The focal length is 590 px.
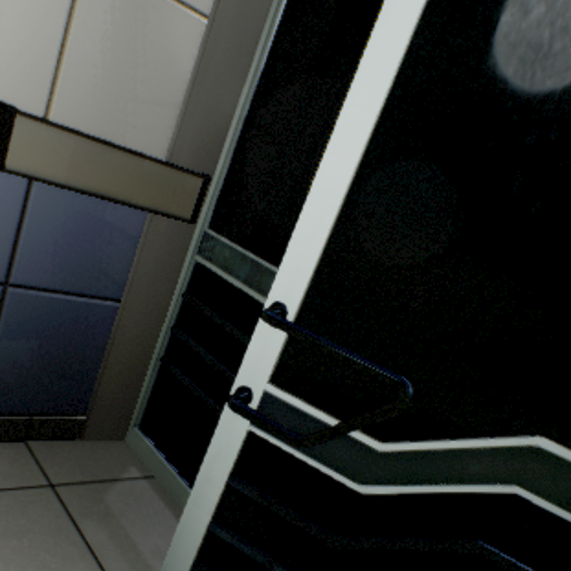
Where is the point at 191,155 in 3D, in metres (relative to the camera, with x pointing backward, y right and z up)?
(-2.15, -0.34, 0.45)

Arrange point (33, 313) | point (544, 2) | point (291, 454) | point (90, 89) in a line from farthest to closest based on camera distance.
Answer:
1. point (33, 313)
2. point (90, 89)
3. point (291, 454)
4. point (544, 2)

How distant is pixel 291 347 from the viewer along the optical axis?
1359mm

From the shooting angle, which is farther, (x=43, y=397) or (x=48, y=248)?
(x=43, y=397)

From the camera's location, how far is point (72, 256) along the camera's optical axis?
201cm

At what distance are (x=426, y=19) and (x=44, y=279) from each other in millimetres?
1398

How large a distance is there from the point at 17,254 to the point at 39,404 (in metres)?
0.60

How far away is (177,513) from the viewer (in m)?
2.06

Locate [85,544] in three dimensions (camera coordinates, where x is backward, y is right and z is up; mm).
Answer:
(-1710, -630, -816)

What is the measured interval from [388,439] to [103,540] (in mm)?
1056

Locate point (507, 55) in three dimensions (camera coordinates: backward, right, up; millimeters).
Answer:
(-1199, 406, 413)

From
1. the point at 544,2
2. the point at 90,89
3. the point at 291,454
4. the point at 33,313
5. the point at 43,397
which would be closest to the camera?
the point at 544,2

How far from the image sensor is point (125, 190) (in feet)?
6.56

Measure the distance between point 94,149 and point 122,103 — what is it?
7.2 inches

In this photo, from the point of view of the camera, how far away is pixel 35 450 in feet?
6.84

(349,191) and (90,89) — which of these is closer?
(349,191)

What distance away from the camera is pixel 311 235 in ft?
4.34

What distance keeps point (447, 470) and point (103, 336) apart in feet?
4.73

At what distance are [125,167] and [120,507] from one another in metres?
1.17

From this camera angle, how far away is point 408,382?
1162mm

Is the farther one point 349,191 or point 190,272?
point 190,272

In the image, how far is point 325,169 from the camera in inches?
51.5

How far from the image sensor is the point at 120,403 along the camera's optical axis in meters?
2.33
